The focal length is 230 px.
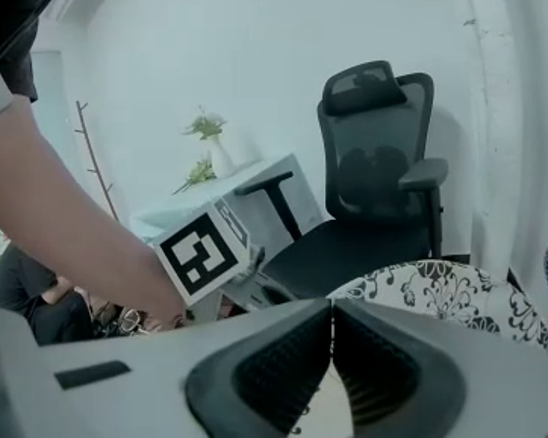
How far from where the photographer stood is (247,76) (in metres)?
1.126

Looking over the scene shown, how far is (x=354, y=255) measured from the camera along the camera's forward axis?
727 mm

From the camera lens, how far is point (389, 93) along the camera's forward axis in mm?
671

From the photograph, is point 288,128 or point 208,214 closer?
point 208,214

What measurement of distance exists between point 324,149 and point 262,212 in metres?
0.410

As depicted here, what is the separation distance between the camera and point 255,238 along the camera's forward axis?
0.836 m

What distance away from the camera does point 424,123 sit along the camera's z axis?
64.3 centimetres

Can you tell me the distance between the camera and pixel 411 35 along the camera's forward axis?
66.6cm

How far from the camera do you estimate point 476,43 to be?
1.108 ft

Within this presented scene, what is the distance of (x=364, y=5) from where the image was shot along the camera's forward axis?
699 millimetres

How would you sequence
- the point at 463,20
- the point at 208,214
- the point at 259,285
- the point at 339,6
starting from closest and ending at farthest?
the point at 208,214 → the point at 259,285 → the point at 463,20 → the point at 339,6

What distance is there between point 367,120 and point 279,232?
582 millimetres

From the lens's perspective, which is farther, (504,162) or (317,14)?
(317,14)

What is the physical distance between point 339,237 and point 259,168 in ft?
1.529

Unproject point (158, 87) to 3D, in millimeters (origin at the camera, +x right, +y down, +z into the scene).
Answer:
(-889, -920, 1489)

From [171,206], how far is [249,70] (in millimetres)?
815

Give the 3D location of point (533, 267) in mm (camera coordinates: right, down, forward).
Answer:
(932, 222, 507)

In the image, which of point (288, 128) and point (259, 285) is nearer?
point (259, 285)

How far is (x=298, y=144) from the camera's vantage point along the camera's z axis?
115.1 cm

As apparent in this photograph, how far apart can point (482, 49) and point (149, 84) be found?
6.536ft

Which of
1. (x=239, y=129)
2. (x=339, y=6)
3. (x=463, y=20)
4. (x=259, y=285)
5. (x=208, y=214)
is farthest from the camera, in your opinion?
(x=239, y=129)

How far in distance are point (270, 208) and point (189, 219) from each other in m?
0.736

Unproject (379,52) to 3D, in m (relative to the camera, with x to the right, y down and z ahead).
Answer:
(0.431, -0.731, 0.767)
